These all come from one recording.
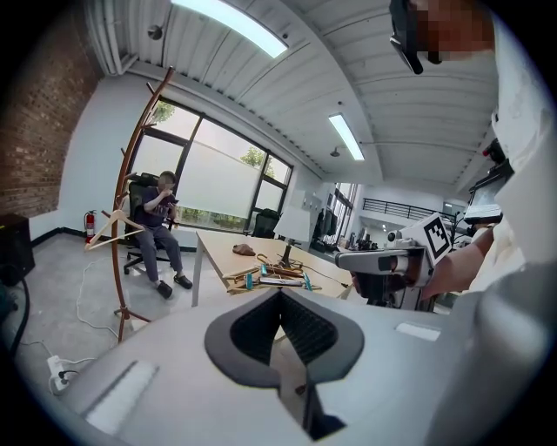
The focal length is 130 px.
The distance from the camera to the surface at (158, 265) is 4.5 feet.
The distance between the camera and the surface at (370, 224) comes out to 16.6 feet.
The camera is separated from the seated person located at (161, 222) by 4.2 feet.
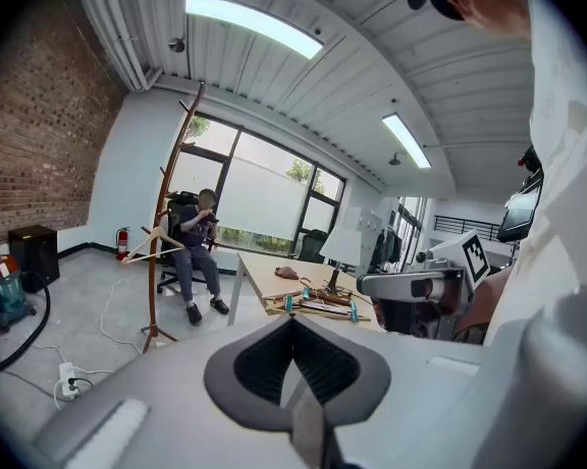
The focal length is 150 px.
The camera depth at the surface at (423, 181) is 9.2 feet.
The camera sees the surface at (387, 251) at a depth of 12.5 feet.
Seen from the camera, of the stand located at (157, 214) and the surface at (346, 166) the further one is the surface at (346, 166).
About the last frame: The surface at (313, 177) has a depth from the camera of 10.6 feet.
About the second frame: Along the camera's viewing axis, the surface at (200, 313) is 4.0 feet out.
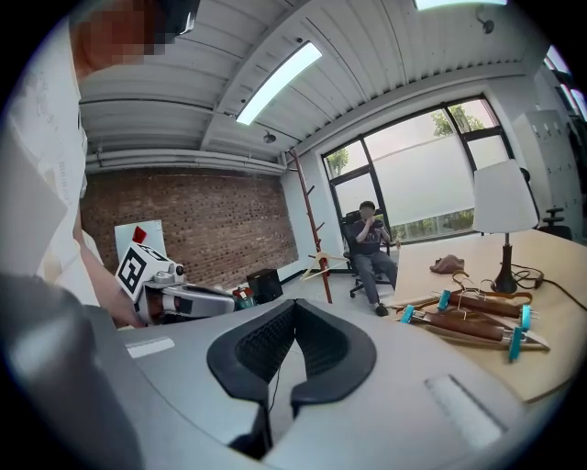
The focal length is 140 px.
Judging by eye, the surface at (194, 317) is 0.5 feet from the camera.
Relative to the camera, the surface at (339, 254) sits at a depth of 8.8 feet.
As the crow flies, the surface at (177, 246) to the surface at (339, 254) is 9.3 feet.
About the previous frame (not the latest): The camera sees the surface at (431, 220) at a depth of 15.5 feet.
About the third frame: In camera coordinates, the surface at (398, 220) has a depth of 7.0 feet.
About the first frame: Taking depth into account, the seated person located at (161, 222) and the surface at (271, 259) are 4.7 feet apart.
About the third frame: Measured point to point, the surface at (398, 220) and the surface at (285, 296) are 7.9 feet apart.
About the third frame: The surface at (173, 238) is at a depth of 5.3 feet.
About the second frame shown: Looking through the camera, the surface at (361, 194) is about 11.7 feet away.
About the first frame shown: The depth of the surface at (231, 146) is 8.2 feet.
